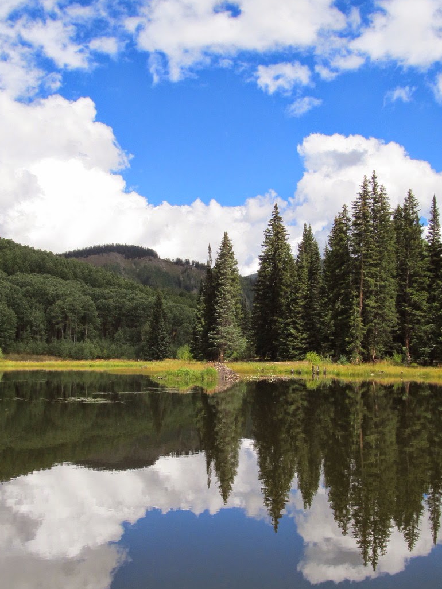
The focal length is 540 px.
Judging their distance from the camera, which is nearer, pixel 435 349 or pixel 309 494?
pixel 309 494

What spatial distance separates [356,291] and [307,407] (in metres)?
34.1

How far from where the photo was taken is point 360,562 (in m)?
7.04

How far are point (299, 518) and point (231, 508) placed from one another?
1.47m

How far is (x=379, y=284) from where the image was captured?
5692 centimetres

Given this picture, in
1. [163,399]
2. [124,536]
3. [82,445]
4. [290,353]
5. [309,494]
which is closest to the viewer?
[124,536]

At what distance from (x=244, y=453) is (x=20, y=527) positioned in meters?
7.46

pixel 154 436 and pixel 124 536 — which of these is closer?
pixel 124 536

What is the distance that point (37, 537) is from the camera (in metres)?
8.16

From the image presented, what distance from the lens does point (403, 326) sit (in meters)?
60.6

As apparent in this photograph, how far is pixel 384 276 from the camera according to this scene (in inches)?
2305

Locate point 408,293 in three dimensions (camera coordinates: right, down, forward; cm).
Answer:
(2101, 1, 5977)

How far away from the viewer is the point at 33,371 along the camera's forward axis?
69.3 metres

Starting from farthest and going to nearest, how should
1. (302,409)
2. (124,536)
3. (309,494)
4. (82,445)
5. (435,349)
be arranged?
1. (435,349)
2. (302,409)
3. (82,445)
4. (309,494)
5. (124,536)

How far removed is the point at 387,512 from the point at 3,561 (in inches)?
244

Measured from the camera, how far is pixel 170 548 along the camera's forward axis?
7.76m

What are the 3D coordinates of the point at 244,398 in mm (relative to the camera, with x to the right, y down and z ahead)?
(1384, 6166, 31284)

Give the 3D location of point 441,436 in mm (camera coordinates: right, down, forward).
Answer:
(7039, 4553, 16610)

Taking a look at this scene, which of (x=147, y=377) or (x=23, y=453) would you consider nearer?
(x=23, y=453)

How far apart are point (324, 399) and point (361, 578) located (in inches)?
885

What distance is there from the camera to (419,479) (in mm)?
11278

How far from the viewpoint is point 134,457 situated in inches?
580

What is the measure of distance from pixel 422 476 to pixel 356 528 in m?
3.98
